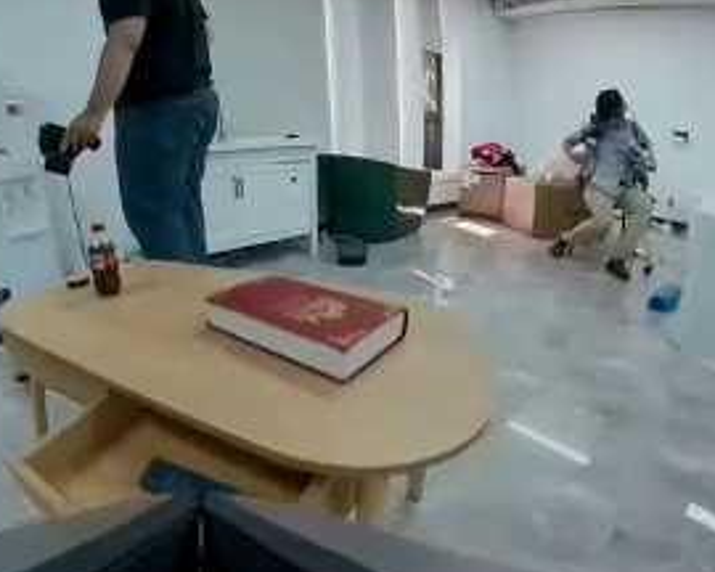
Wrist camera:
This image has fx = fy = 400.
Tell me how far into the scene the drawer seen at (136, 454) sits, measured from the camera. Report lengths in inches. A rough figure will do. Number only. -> 18
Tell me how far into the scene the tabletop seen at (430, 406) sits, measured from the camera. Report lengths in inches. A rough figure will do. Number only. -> 19
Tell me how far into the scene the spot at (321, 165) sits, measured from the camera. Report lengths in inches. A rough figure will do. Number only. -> 115
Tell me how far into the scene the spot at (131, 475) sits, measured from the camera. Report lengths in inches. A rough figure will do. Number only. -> 17
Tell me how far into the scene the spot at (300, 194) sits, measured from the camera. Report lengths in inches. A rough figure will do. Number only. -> 105
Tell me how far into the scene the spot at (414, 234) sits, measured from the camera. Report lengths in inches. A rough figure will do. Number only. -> 141
